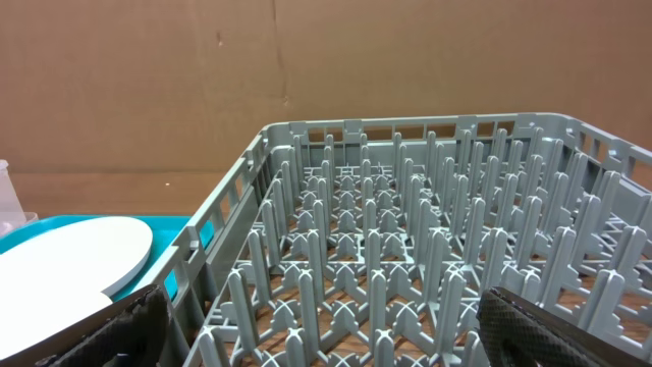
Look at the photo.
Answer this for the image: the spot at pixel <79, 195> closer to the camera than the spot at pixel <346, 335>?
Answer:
no
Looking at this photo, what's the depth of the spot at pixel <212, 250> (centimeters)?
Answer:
The spot at pixel <212, 250> is at a depth of 32.4 cm.
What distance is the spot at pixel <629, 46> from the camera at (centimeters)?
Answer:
The camera sees the spot at pixel <629, 46> at a depth of 49.4 cm.
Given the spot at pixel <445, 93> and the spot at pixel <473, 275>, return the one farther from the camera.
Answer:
Looking at the spot at pixel <445, 93> and the spot at pixel <473, 275>, the one further back is the spot at pixel <445, 93>.
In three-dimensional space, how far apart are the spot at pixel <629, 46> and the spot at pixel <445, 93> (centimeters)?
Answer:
The direct distance between the spot at pixel <629, 46> and the spot at pixel <445, 93> works out to 26.7 cm.
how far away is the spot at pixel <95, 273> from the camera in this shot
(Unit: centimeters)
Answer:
The photo places the spot at pixel <95, 273> at a depth of 38.5 cm.
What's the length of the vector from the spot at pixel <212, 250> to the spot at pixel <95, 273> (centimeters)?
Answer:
Straight-line distance, the spot at pixel <212, 250> to the spot at pixel <95, 273>: 17.6 cm.
